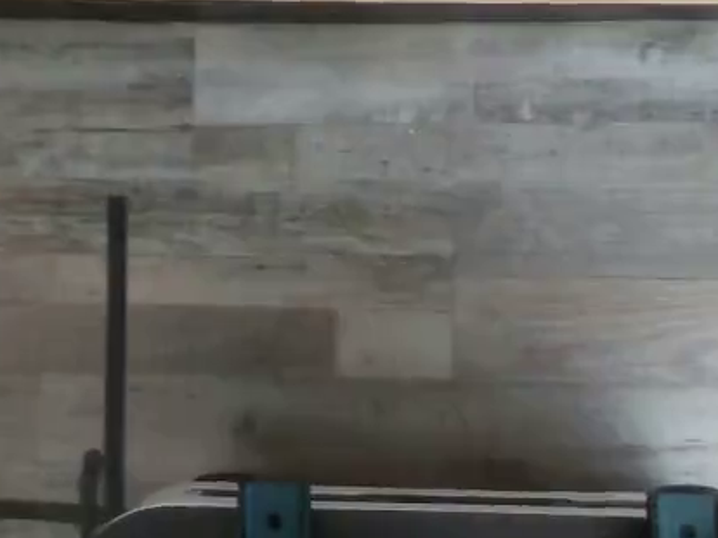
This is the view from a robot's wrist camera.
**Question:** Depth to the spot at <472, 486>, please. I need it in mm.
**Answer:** 945 millimeters.

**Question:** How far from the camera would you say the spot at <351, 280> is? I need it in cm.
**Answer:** 96.1 centimeters.

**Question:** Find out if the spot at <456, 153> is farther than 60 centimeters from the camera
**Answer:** Yes.

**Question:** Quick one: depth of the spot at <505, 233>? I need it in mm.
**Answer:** 958 millimeters.

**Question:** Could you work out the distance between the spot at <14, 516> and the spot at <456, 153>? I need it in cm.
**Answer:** 52.8 centimeters.

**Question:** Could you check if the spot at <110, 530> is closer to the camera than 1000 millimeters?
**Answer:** Yes.

